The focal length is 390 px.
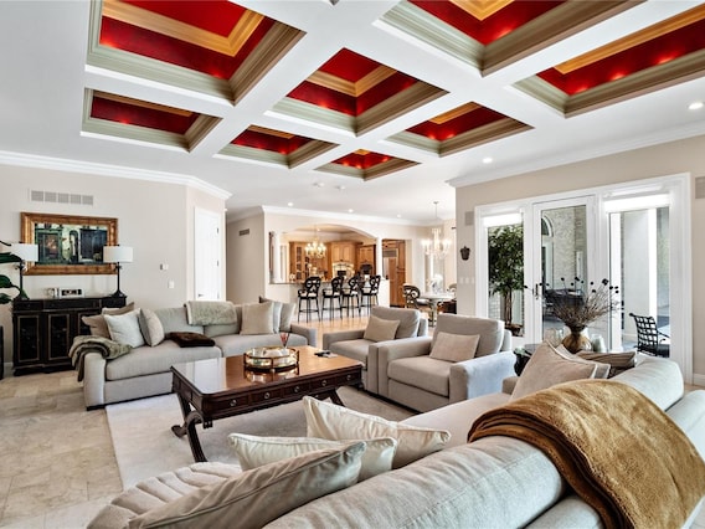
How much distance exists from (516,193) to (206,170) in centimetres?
460

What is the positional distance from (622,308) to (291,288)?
6854 mm

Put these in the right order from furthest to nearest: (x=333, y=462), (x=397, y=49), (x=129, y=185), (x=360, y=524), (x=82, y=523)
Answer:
1. (x=129, y=185)
2. (x=397, y=49)
3. (x=82, y=523)
4. (x=333, y=462)
5. (x=360, y=524)

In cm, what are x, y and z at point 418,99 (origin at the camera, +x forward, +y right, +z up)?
(372, 62, 154)

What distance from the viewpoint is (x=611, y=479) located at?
3.41ft

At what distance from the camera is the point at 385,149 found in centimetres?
500

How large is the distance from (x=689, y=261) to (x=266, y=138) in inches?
204

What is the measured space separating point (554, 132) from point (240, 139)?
12.6 feet

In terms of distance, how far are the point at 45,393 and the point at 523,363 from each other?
4.72m

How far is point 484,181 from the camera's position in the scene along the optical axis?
630 centimetres

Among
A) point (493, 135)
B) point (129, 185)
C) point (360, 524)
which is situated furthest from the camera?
point (129, 185)

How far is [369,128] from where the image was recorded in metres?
4.30

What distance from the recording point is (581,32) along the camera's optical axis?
261cm

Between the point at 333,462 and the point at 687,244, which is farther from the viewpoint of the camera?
the point at 687,244

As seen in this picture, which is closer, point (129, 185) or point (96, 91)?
point (96, 91)

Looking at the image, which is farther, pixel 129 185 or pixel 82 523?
pixel 129 185

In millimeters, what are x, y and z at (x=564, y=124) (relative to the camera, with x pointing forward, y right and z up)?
(4242, 2223, 1473)

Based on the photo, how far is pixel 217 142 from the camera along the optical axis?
14.9ft

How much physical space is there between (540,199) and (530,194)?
173 mm

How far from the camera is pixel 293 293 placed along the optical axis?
387 inches

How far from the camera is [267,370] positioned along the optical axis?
305 centimetres

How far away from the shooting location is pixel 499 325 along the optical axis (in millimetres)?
3595

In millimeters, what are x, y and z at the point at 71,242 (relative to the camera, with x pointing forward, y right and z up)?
(5270, -3871, 300)
